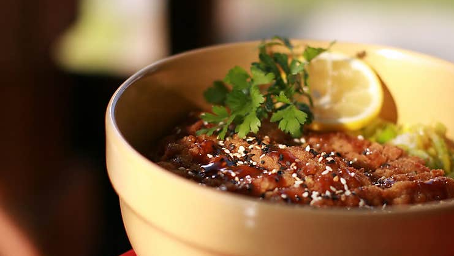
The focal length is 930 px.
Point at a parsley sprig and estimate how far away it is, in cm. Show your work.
Location: (263, 93)
Edge pixels: (196, 132), (328, 48)
Span in pixels = √((328 − 196)² + (132 − 48)²) = 156 px
True span ≈ 6.5 cm
Depth = focal length × true span / span in pixels = 930 × 6.5 / 156 = 38.8 cm
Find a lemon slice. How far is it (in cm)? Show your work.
Location: (343, 92)
Edge pixels: (325, 52), (359, 128)
Span in pixels = √((359 − 325)² + (128 − 52)²) = 83 px
True span ≈ 3.8 cm
Depth = focal length × true span / span in pixels = 930 × 3.8 / 83 = 42.6 cm
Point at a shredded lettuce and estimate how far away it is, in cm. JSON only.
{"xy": [436, 153], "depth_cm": 39.4}
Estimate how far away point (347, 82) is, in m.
0.42
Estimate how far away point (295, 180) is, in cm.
33.3
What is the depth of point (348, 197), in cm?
32.4
